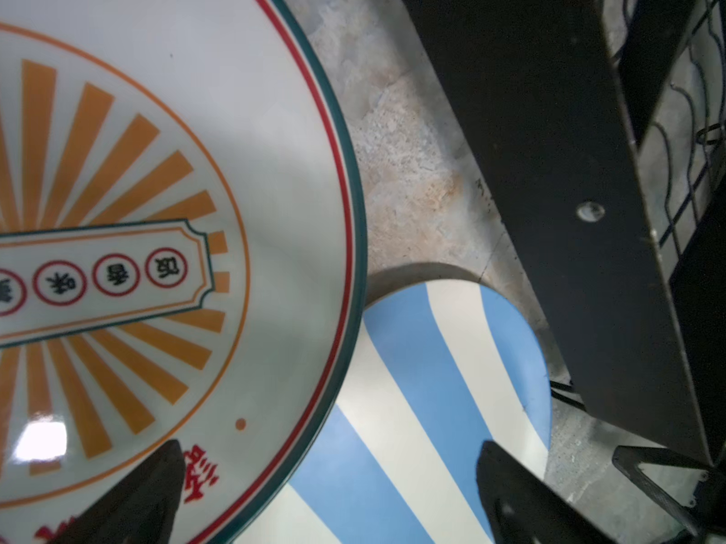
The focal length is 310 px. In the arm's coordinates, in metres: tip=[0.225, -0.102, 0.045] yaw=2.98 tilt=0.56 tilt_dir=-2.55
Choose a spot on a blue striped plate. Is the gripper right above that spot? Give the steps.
Blue striped plate: pixel (446, 380)
Spot straight below the gripper: (303, 421)
Offset right in the picture ≈ 0.088 m
Offset up in the picture ≈ -0.007 m, after correcting for the viewing angle (in raw pixels, the point is above the landing spot)
Picture right, in the arm's axes = (cos(yaw), sin(yaw)) = (cos(2.98), sin(2.98)) = (-0.987, 0.161)
Picture up, in the arm's axes = (-sin(yaw), cos(yaw)) = (-0.161, -0.987)
Move = offset right × picture right + offset up × picture up = 0.088 × (-0.987, 0.161) + (-0.007) × (-0.161, -0.987) = (-0.086, 0.021) m
New position = tip + move = (0.225, -0.102) + (-0.086, 0.021) = (0.139, -0.081) m
Distance to move = √((-0.086)² + 0.021²) = 0.089 m
Lined up (within 0.02 m)? 0.089 ≥ 0.02, so no
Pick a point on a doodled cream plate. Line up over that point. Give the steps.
Doodled cream plate: pixel (134, 227)
Spot straight below the gripper: (303, 421)
Offset right in the picture ≈ -0.051 m
Offset up in the picture ≈ 0.066 m
Picture right, in the arm's axes = (cos(yaw), sin(yaw)) = (cos(2.98), sin(2.98)) = (-0.987, 0.161)
Picture up, in the arm's axes = (-sin(yaw), cos(yaw)) = (-0.161, -0.987)
Move = offset right × picture right + offset up × picture up = -0.051 × (-0.987, 0.161) + 0.066 × (-0.161, -0.987) = (0.040, -0.073) m
New position = tip + move = (0.225, -0.102) + (0.040, -0.073) = (0.265, -0.175) m
Distance to move = √(0.040² + (-0.073)²) = 0.083 m
Lined up before moving (within 0.02 m)? 0.083 ≥ 0.02, so no
